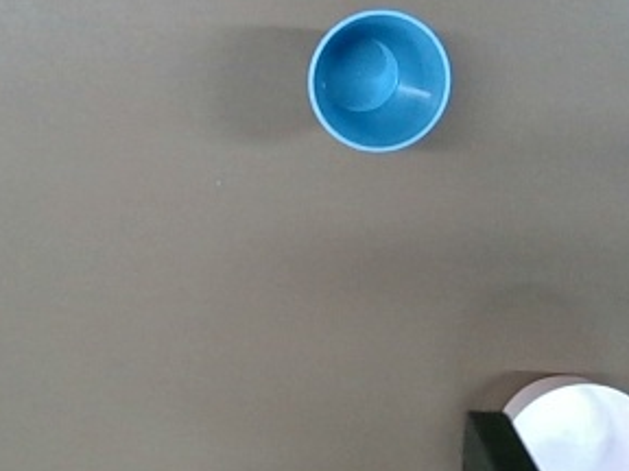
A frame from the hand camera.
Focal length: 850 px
the depth at the surface at (348, 31)? Use centimeters. About 54.6 centimeters
the depth at the surface at (73, 397)? Use centimeters. About 63.4 centimeters
How far would I have to move to get from the surface at (73, 397) to the pink bowl @ (590, 452) in a straight line? Use centimeters. About 38.9 centimeters
